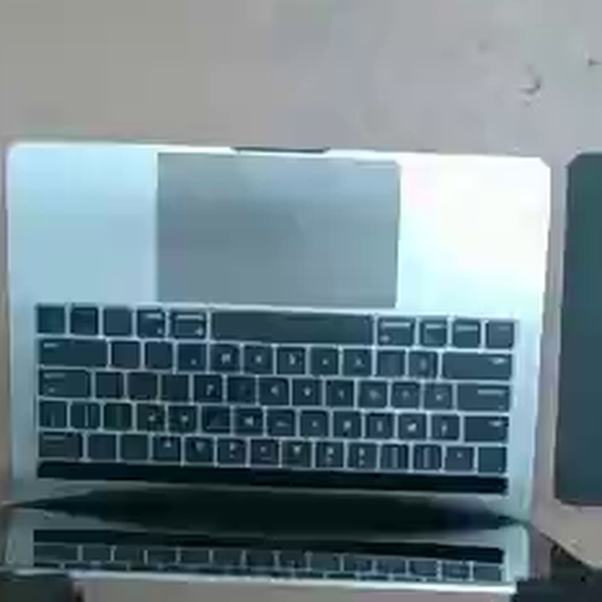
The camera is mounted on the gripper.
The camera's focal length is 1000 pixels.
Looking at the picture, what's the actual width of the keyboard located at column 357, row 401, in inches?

Roughly 4.0 in.

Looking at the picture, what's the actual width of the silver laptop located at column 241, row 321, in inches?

Roughly 7.8 in.

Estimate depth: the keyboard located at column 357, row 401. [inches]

It's about 22.9 in away.

